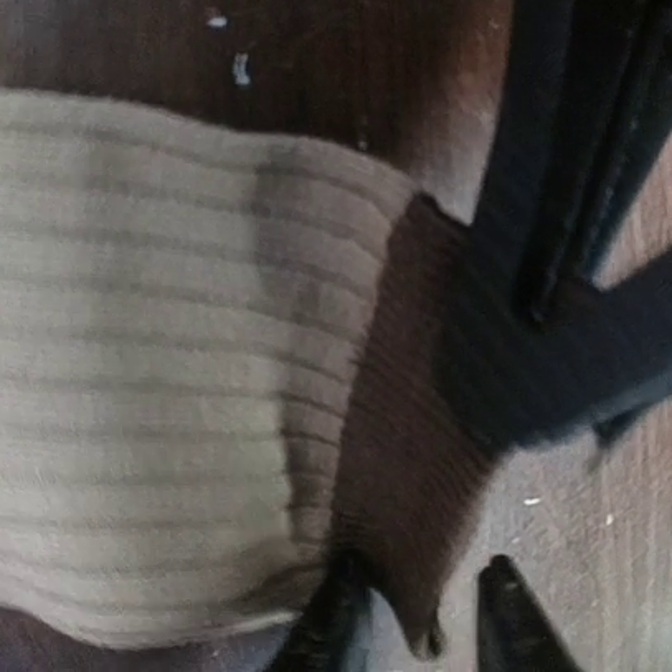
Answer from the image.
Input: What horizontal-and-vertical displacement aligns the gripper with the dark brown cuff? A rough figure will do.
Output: The end effector points straight at the dark brown cuff after shifting 2 millimeters to the left and 26 millimeters up.
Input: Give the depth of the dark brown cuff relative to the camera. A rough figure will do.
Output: The dark brown cuff lies at roughly 84 millimeters from the camera.
